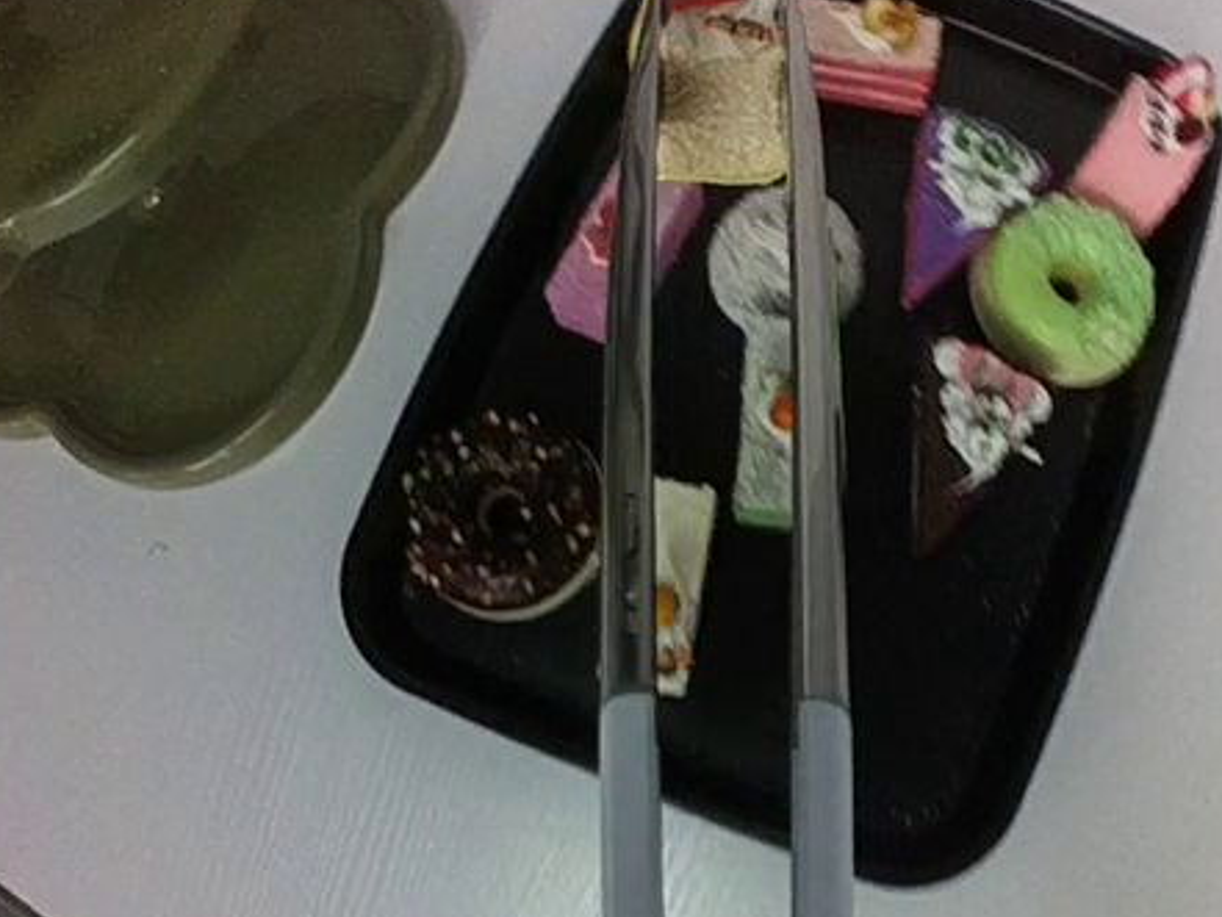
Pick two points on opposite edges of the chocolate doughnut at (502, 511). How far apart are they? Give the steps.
Real size ≈ 6.7 cm
Opposite edges: (496, 410), (505, 618)
Size in pixels = √((505 - 496)² + (618 - 410)²) = 208 px
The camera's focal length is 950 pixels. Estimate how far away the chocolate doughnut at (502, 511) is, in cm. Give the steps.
Distance = focal length · real size / size in pixels = 950 · 6.7 / 208 = 30.6 cm
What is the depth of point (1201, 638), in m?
0.328
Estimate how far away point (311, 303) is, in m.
0.324
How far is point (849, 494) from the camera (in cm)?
33.0
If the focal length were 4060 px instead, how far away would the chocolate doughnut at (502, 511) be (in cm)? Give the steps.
Distance = focal length · real size / size in pixels = 4060 · 6.7 / 208 = 130.8 cm
